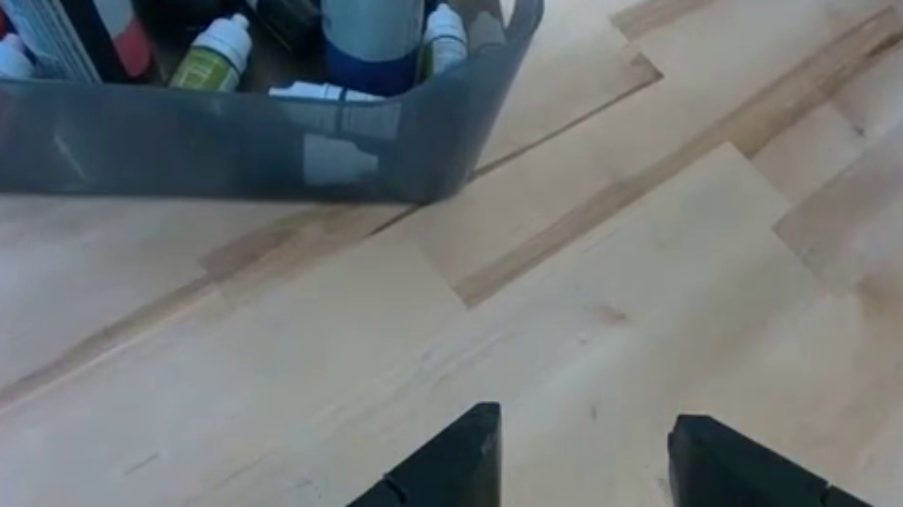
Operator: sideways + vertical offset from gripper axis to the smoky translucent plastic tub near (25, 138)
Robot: left by 156mm, up by 47mm
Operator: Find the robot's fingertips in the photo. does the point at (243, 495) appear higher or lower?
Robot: lower
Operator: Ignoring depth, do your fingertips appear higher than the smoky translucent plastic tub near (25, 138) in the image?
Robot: no
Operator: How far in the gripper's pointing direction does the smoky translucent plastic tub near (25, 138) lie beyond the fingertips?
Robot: 84mm
